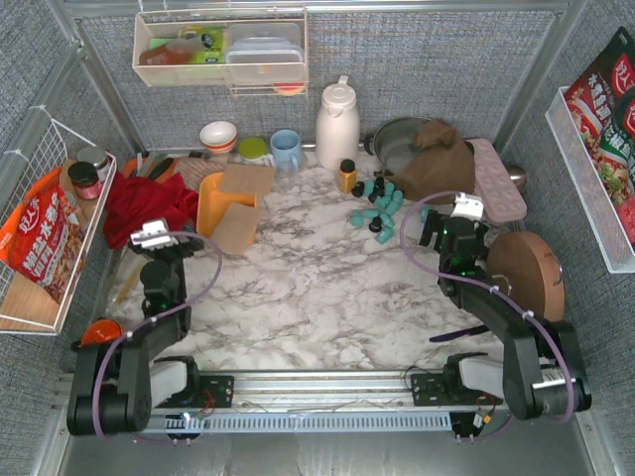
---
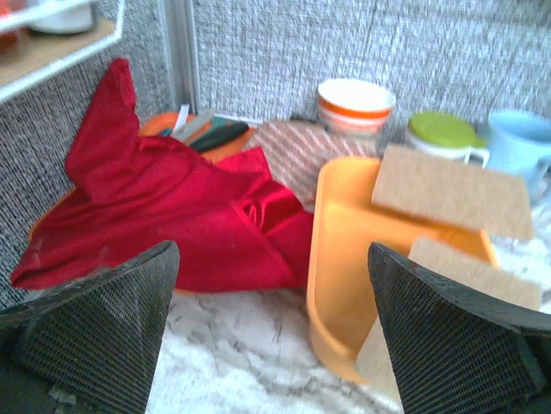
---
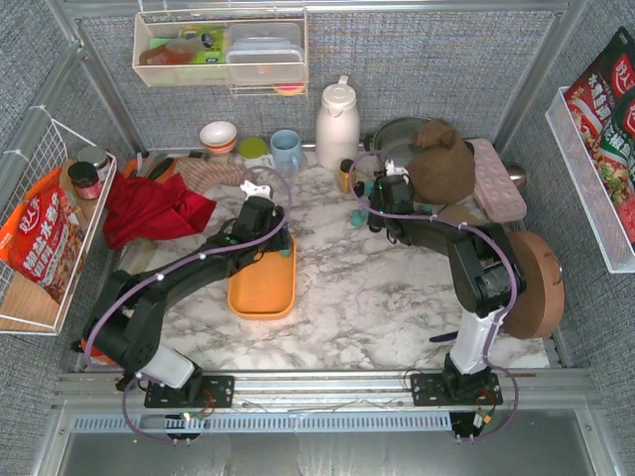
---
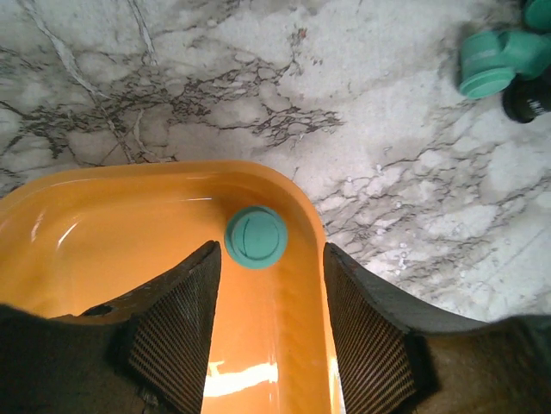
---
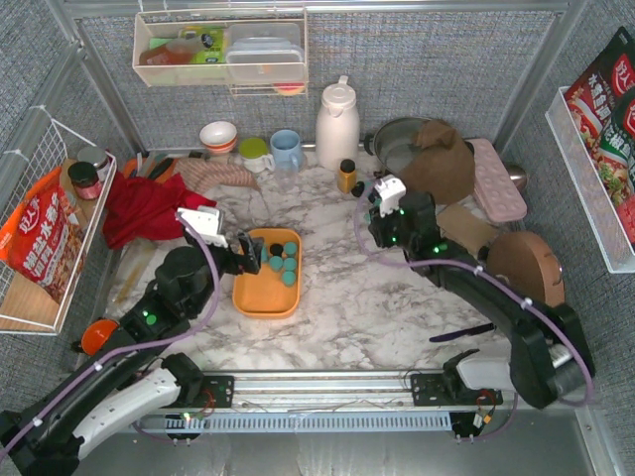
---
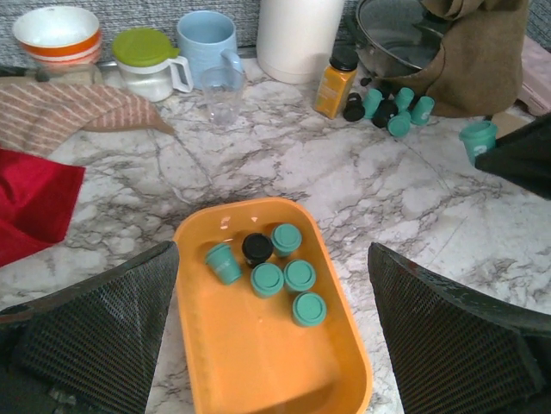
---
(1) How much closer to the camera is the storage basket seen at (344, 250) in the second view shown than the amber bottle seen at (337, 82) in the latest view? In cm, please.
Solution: 14.0cm
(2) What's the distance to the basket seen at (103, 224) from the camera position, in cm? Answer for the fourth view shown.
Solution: Roughly 20.6cm
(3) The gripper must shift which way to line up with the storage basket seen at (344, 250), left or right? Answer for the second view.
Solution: Right
